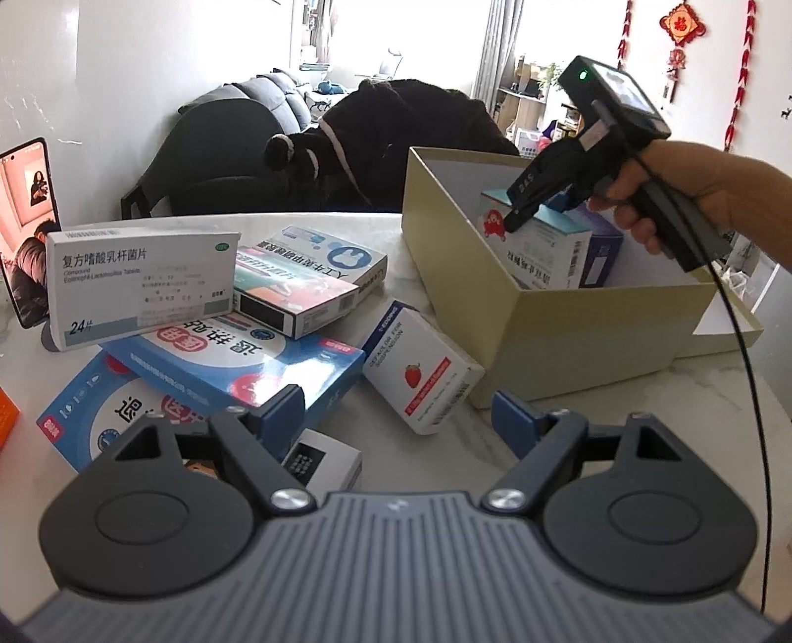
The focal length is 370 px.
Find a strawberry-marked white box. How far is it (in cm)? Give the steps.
Position in the image: (424, 376)
Edge pixels: (385, 397), (441, 332)
Apparent span = sqrt((441 - 385)**2 + (397 - 332)**2) = 86 px
Real span ~ 6.0 cm
Depth = focal length * real span / apparent span = 370 * 6.0 / 86 = 25.8 cm
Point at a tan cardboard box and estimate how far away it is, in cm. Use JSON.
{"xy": [537, 342], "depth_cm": 22.8}
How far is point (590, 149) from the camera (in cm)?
22.4
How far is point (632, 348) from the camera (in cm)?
26.3
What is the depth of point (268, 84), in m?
1.742
